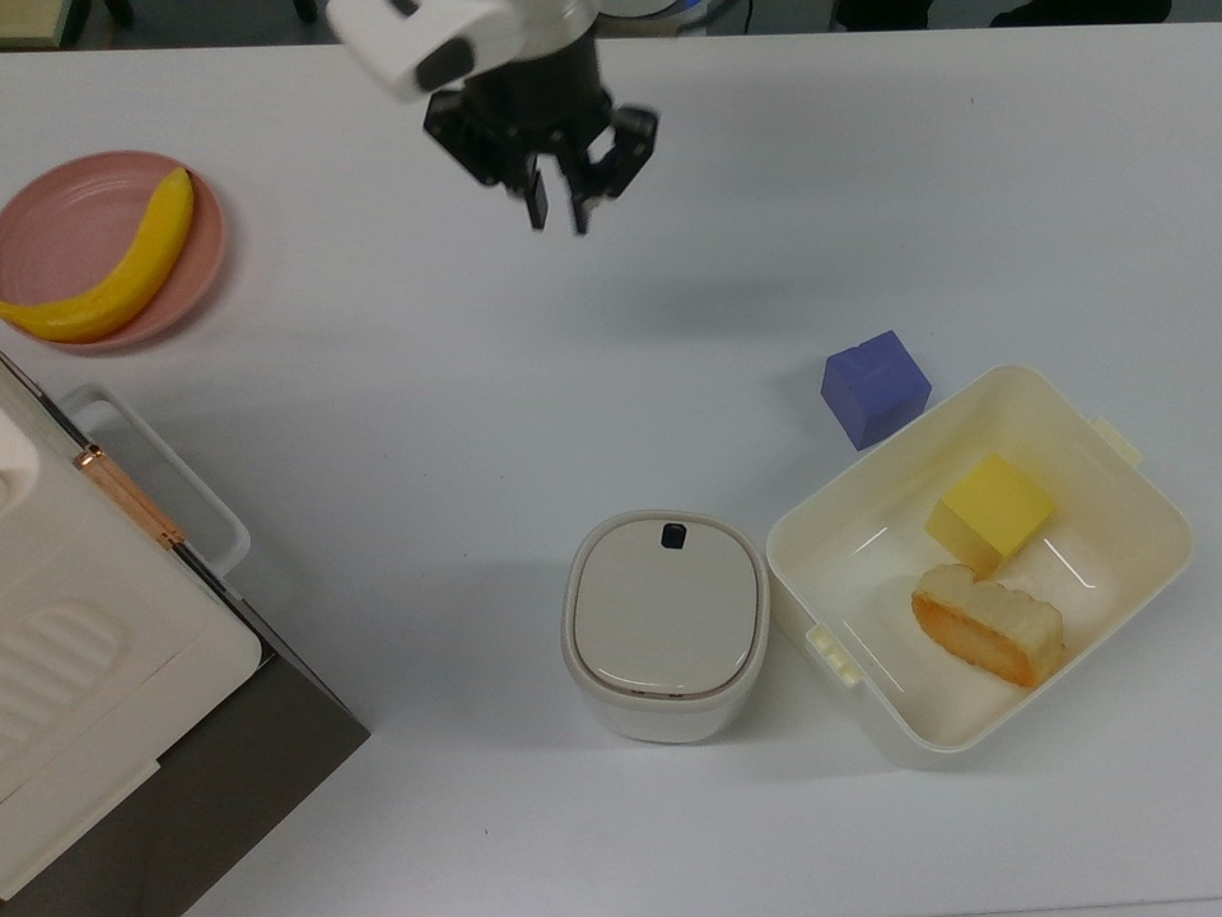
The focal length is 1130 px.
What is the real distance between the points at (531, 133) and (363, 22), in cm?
13.3
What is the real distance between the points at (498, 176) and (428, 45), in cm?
17.2
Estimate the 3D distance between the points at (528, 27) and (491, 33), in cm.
1.8
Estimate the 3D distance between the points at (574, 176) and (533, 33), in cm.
13.3
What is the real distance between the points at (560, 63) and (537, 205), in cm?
15.5
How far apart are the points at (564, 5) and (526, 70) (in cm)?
4.4
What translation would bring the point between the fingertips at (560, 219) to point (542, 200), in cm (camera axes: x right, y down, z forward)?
-1.0, -1.0, -0.9
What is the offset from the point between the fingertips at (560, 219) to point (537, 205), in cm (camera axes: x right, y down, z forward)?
-1.2, -0.5, -1.8
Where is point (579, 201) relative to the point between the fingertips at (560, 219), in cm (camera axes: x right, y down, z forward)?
1.6, -0.4, -3.1
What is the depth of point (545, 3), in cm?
52.0
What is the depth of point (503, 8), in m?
0.512
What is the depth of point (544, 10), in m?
0.523
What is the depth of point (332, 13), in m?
0.528
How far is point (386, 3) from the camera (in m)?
0.520
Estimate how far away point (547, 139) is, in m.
0.630
